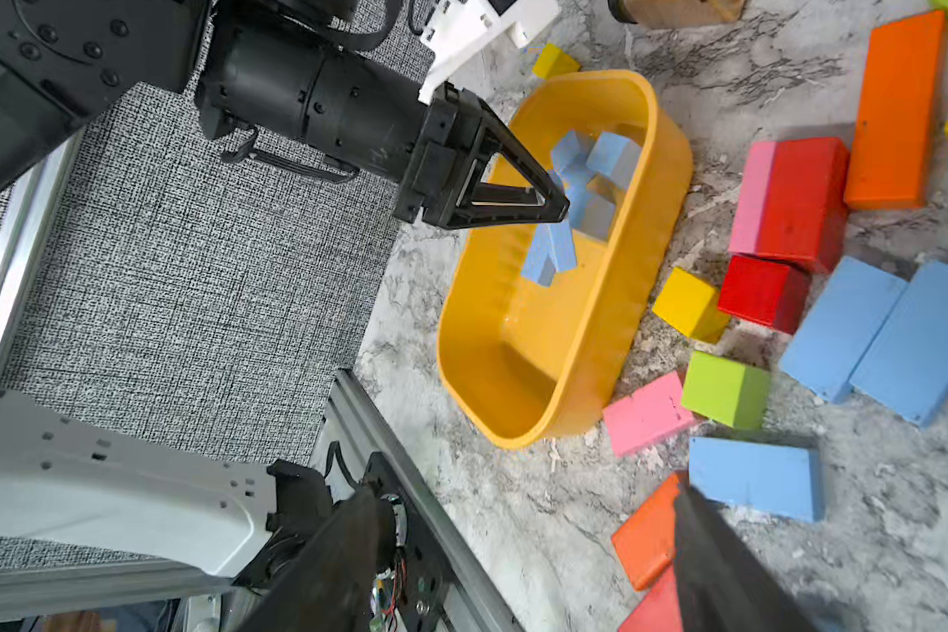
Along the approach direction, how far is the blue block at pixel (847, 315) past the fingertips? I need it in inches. Approximately 4.8 inches
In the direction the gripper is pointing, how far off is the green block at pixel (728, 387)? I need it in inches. Approximately 4.9 inches
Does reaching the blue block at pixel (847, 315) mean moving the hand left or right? Right
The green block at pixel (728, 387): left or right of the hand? Right
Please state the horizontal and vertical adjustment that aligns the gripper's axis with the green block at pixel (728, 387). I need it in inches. 4.1 inches to the right and 2.9 inches down
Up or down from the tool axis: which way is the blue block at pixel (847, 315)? Down
